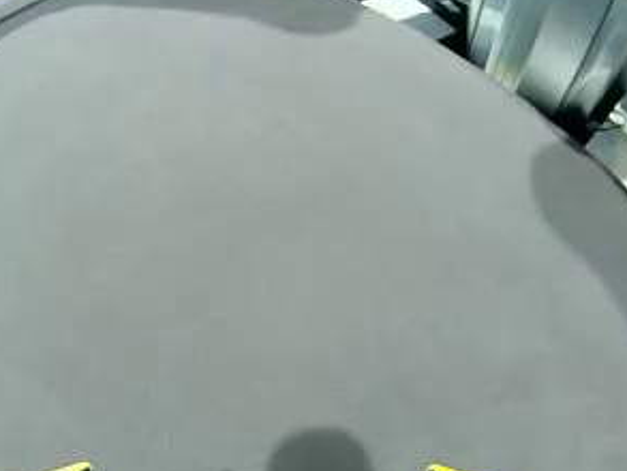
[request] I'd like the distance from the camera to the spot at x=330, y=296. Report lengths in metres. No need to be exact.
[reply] 0.35 m.
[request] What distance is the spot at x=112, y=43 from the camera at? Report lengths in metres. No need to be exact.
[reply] 0.53 m.
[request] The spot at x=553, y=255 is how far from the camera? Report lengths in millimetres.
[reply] 384 mm.
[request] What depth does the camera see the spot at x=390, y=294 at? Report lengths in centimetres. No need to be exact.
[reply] 35 cm.
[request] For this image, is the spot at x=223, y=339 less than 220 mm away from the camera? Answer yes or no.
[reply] No.
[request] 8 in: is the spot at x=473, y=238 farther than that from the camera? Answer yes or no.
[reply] Yes.
